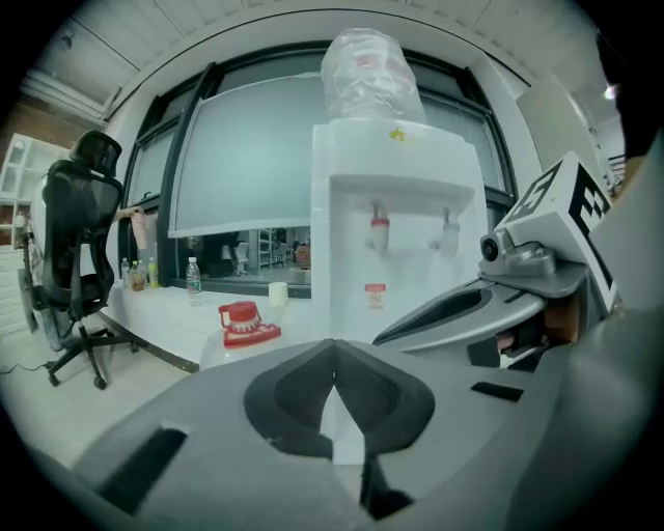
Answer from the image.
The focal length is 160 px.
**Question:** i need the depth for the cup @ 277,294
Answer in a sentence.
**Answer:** The range from the camera to the cup @ 277,294 is 663 millimeters.

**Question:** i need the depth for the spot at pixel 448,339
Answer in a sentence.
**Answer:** The range from the camera to the spot at pixel 448,339 is 62 millimeters.

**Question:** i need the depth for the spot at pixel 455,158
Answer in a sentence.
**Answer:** The range from the camera to the spot at pixel 455,158 is 188 millimeters.

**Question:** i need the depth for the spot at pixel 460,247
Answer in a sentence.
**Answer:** The range from the camera to the spot at pixel 460,247 is 223 millimeters.

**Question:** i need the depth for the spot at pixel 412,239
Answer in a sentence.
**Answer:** The range from the camera to the spot at pixel 412,239 is 237 millimeters.

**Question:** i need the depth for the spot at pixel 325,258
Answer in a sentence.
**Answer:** The range from the camera to the spot at pixel 325,258 is 218 millimeters.

